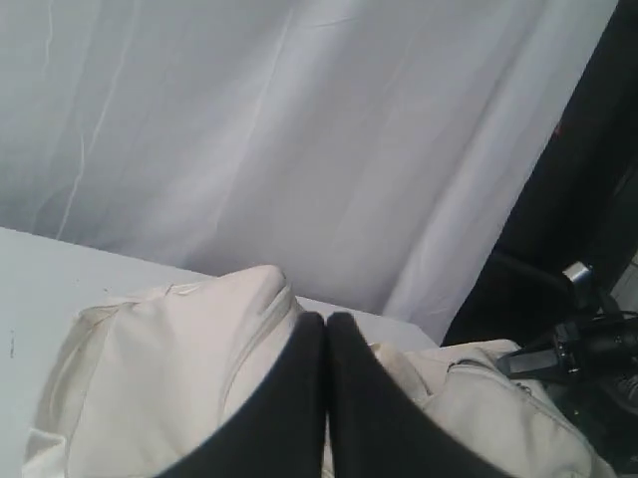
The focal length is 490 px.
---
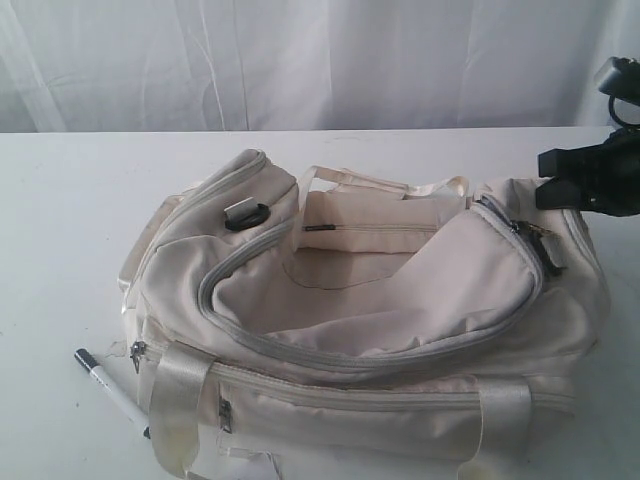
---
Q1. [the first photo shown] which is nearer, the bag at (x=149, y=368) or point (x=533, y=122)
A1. bag at (x=149, y=368)

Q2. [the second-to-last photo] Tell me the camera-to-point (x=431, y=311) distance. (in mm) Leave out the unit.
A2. 1089

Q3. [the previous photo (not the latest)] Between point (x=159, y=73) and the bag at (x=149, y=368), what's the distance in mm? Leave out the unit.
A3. 470

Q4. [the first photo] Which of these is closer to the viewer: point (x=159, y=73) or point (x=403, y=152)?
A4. point (x=159, y=73)

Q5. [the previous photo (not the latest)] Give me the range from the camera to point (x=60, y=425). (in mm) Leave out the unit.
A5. 338

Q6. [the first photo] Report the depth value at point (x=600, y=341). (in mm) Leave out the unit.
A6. 492

